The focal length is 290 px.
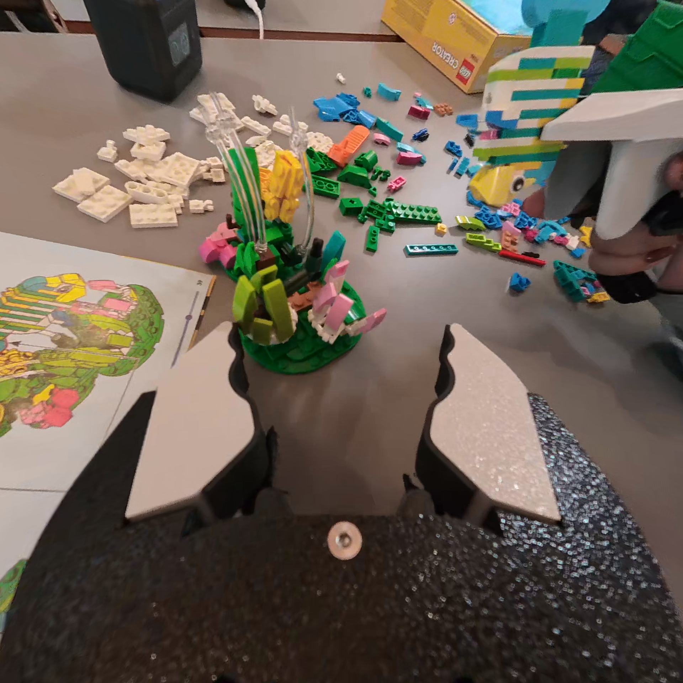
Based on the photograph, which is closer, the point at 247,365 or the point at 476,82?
the point at 247,365

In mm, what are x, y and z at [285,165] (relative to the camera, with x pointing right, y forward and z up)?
(-27, 140, 86)

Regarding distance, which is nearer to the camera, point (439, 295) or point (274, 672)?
point (274, 672)

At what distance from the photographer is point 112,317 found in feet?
0.477

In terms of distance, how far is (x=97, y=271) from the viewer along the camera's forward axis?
154 millimetres

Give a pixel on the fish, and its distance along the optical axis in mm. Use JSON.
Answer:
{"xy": [528, 122], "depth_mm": 125}

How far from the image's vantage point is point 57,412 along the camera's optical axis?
122 mm

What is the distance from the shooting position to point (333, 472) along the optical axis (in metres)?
0.141

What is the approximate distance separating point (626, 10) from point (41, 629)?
1.556m

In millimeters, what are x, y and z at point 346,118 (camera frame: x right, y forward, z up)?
(5, 284, 221)

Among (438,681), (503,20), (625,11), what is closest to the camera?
(438,681)

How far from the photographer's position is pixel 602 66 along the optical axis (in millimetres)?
1067

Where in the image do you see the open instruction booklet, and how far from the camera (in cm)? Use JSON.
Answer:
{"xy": [74, 332], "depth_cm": 13.8}

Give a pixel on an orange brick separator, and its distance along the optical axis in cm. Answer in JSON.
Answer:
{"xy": [349, 144], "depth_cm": 25.7}

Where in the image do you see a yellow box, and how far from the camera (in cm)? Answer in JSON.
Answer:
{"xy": [454, 40], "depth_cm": 37.3}

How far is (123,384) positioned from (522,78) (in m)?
0.217

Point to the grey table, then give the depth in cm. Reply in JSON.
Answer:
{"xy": [369, 406], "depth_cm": 16.1}

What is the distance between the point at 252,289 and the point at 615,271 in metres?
0.225

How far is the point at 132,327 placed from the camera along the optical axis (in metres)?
0.146

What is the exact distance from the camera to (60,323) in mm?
138

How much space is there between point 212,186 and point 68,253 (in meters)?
0.097

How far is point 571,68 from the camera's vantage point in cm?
11.7
